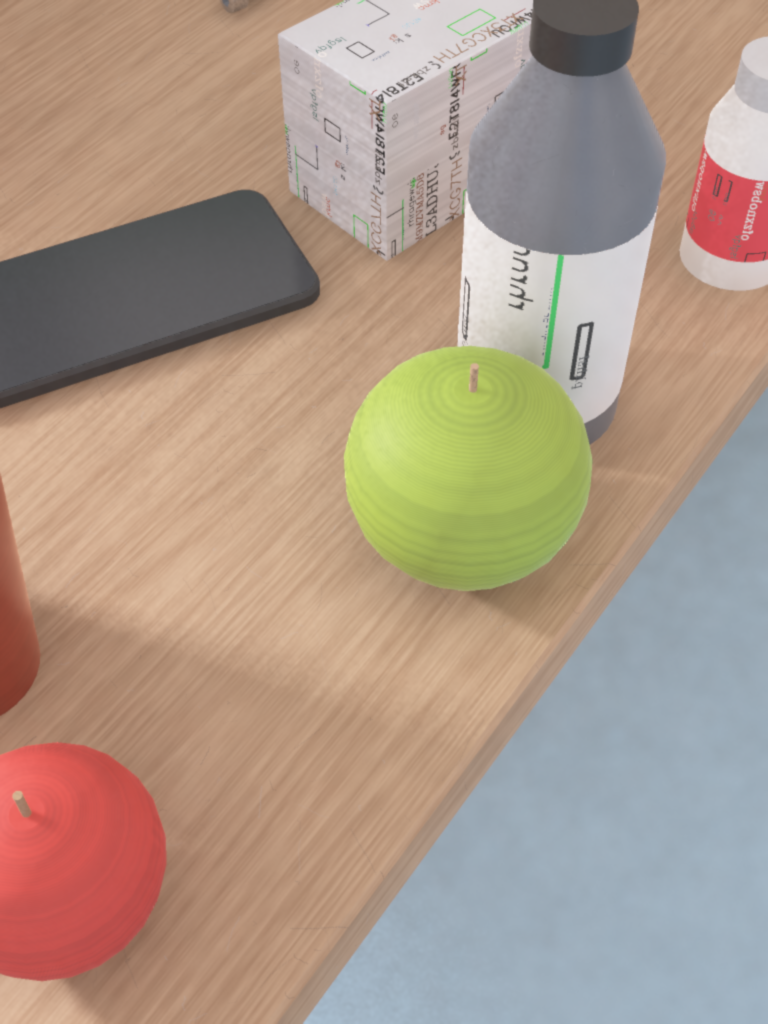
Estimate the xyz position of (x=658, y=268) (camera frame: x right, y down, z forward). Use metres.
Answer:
(0.114, -0.101, 0.540)

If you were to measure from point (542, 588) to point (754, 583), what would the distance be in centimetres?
94.0

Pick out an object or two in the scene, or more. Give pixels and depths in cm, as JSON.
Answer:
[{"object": "box", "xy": [394, 108], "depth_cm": 48.7}]

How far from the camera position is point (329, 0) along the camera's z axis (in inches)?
26.21

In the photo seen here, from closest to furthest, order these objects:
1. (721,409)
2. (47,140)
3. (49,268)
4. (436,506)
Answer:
(436,506) → (721,409) → (49,268) → (47,140)

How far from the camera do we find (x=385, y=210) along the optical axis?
1.713 ft

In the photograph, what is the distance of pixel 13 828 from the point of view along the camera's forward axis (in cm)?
32.8

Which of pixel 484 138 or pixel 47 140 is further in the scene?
pixel 47 140

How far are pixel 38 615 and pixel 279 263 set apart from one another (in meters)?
0.181

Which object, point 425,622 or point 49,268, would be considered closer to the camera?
point 425,622

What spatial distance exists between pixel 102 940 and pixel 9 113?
416 millimetres

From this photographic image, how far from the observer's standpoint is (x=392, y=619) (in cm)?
43.4

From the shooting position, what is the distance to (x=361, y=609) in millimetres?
437

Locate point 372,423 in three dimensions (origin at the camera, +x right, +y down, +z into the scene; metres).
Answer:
(-0.004, -0.028, 0.405)

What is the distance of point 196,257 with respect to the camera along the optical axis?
20.99 inches

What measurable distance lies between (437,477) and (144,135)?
0.293m

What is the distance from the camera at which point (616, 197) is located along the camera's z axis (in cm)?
38.9

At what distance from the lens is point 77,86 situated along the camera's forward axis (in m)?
0.621
